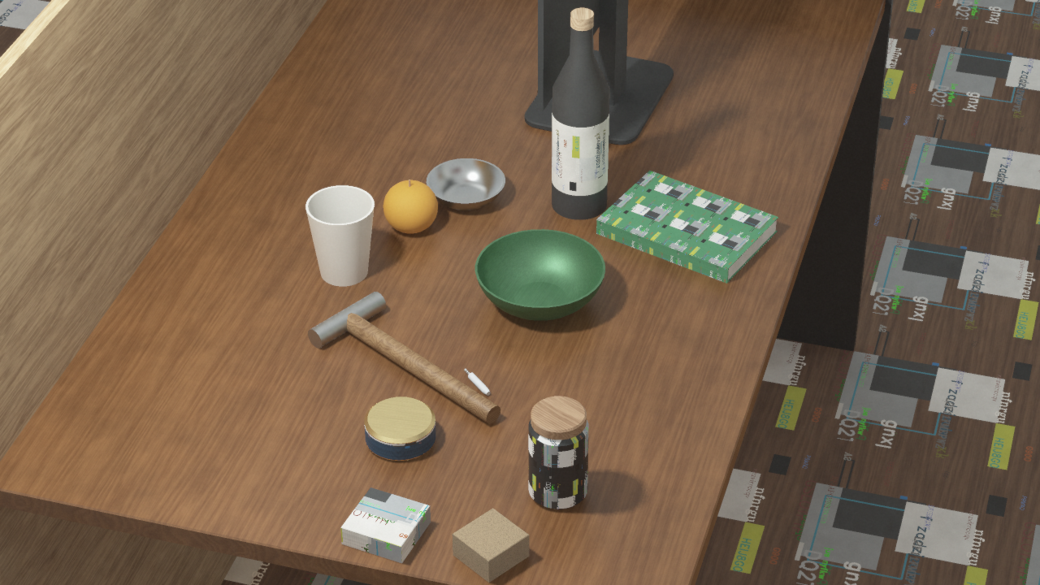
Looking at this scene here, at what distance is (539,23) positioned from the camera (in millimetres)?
3012

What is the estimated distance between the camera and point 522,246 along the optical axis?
9.903ft

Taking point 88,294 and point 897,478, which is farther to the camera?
point 897,478

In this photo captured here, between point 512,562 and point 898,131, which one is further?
point 898,131

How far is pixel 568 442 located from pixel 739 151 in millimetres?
791

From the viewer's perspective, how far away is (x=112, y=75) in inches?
112.58

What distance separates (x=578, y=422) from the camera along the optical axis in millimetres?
2604

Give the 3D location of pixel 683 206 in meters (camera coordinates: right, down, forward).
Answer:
(0.221, -0.116, 3.106)

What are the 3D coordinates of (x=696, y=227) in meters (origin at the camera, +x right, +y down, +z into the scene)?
(0.236, -0.087, 3.069)

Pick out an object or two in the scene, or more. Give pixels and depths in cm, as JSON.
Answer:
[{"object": "book", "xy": [687, 226], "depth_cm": 307.0}]

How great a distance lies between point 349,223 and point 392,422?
0.32 m

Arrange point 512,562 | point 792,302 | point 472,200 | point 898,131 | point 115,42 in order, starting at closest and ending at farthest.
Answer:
1. point 512,562
2. point 115,42
3. point 472,200
4. point 792,302
5. point 898,131

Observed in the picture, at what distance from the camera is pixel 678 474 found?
271.5cm

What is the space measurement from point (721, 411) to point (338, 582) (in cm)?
98.7

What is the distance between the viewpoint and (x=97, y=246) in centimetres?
290.6

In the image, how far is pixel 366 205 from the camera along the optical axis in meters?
3.00

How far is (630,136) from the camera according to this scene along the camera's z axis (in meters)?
3.27

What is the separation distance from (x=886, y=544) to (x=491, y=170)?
964mm
